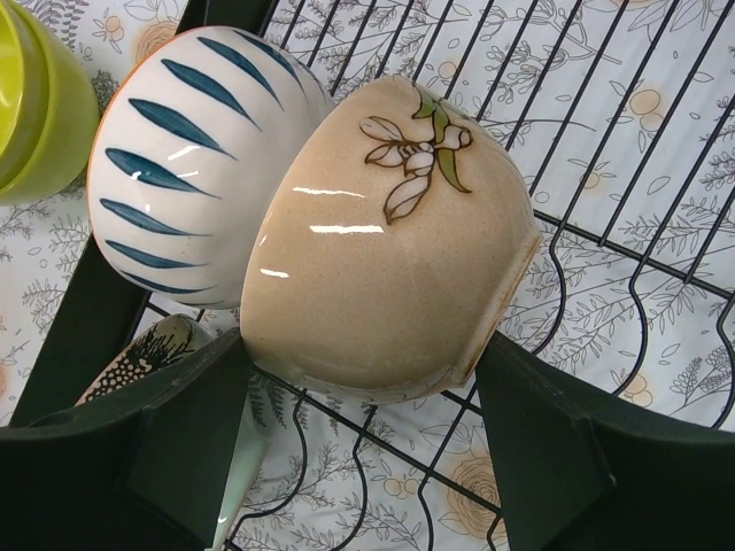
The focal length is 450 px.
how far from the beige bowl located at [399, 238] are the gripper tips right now Roughly 48mm
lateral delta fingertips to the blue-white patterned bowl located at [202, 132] Left 48mm
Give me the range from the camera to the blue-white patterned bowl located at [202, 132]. Roughly 135mm
